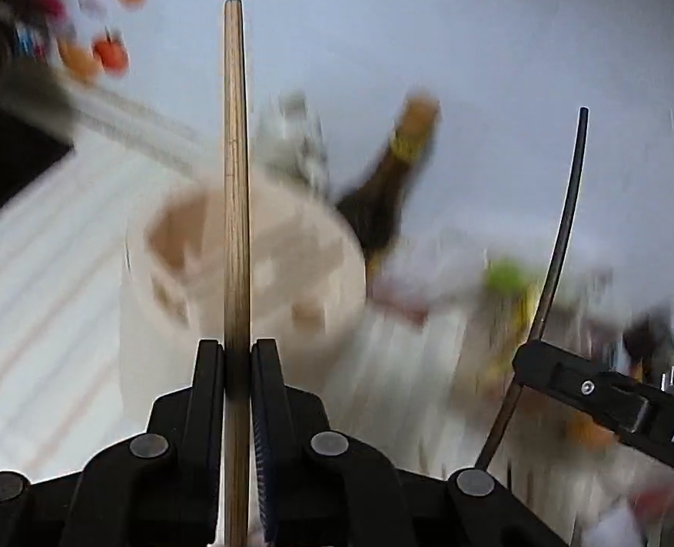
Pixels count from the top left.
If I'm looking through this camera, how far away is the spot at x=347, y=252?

Roughly 295mm

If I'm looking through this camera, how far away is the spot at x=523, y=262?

Roughly 468mm

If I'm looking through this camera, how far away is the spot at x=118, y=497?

Roughly 63mm

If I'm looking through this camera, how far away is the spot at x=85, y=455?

Roughly 335mm

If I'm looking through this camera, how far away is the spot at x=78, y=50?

Roughly 497mm

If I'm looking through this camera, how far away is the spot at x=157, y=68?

Roughly 489mm

